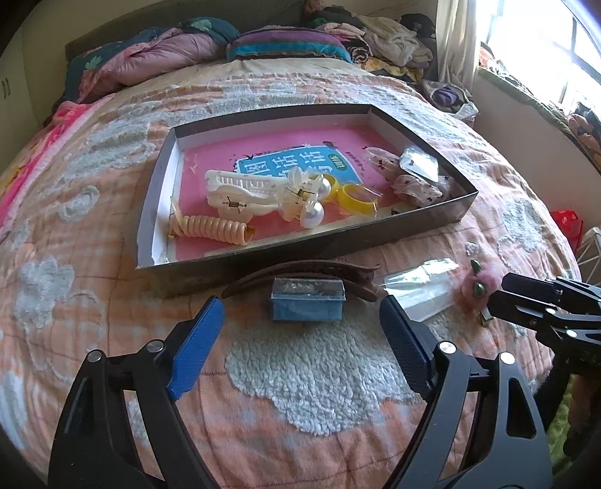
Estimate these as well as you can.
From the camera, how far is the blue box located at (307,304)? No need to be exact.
13 cm

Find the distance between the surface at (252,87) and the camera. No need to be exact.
47 cm

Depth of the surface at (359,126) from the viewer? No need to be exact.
32 cm

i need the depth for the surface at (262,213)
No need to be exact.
18 cm

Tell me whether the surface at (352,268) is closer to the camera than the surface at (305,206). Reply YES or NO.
YES

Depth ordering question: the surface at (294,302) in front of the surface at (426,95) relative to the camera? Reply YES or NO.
YES

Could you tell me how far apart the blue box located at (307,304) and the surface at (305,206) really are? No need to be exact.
8 cm

